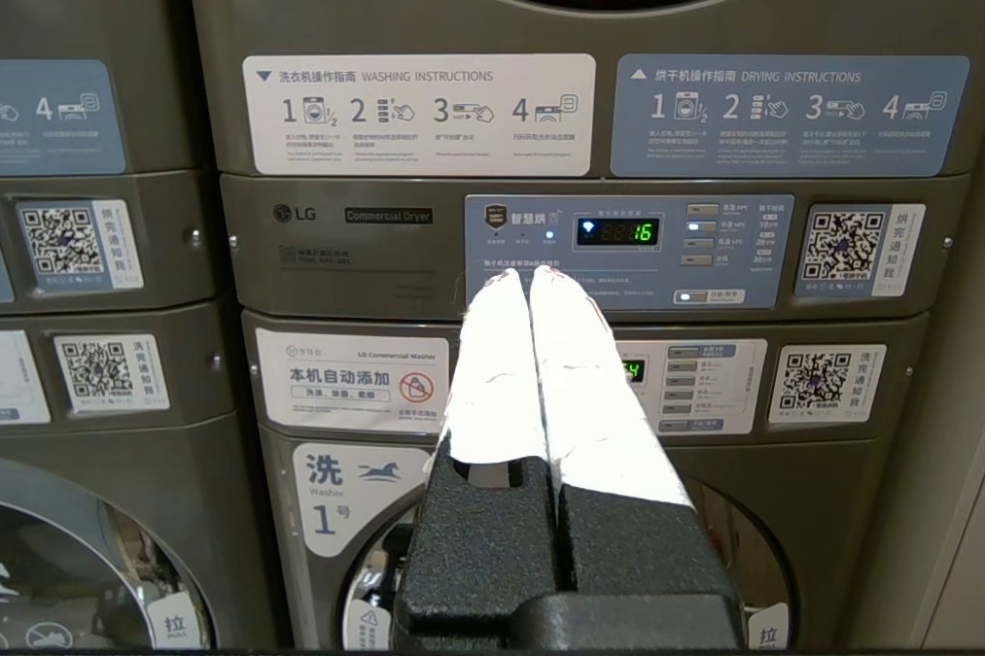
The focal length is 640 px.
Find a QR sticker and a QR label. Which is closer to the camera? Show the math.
QR sticker: at (846, 231), depth ≈ 55.3 cm
QR label: at (111, 362), depth ≈ 63.3 cm
Compare the depths: 55.3 < 63.3
Answer: QR sticker
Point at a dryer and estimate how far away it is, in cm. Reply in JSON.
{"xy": [772, 398], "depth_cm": 61.7}
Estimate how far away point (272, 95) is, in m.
0.519
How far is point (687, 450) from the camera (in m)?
0.637
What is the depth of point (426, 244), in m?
0.558
